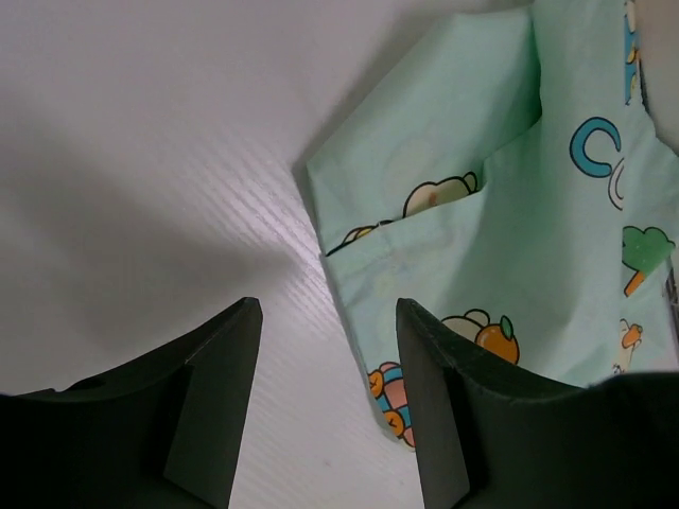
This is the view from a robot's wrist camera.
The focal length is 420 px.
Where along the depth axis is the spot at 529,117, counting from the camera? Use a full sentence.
From the lens, the spot at 529,117 is about 21.4 cm away.
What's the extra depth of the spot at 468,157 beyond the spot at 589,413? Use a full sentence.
From the viewpoint, the spot at 468,157 is farther than the spot at 589,413 by approximately 17.1 cm.
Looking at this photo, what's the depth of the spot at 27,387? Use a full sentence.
Judging by eye, the spot at 27,387 is 12.6 cm from the camera.
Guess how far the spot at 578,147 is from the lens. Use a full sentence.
The estimated depth of the spot at 578,147 from the camera is 18.9 cm.
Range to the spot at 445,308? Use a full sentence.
The camera is separated from the spot at 445,308 by 22.2 cm.
